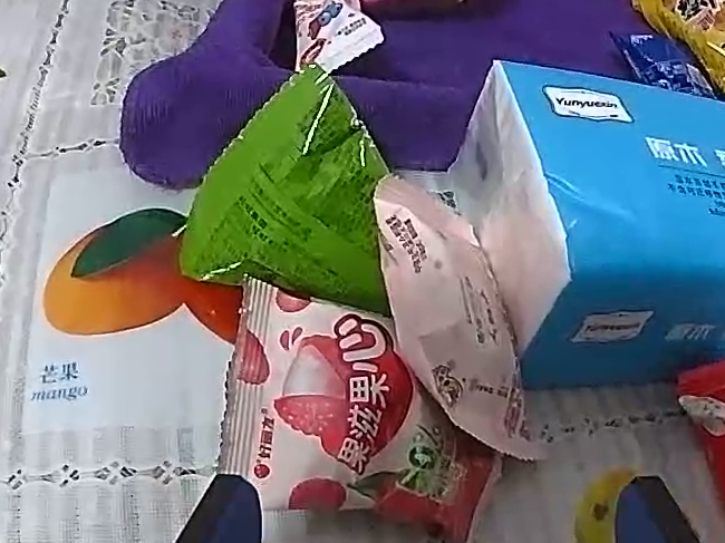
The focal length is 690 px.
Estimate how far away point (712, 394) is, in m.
0.205
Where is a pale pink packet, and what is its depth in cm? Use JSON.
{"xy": [451, 309], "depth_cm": 16.9}
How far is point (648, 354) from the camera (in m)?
0.204
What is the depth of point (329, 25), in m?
0.237
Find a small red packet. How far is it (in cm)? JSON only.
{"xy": [440, 487], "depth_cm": 16.9}
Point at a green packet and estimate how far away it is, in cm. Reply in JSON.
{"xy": [289, 197], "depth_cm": 17.8}
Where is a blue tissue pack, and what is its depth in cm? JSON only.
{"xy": [685, 220], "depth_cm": 18.2}
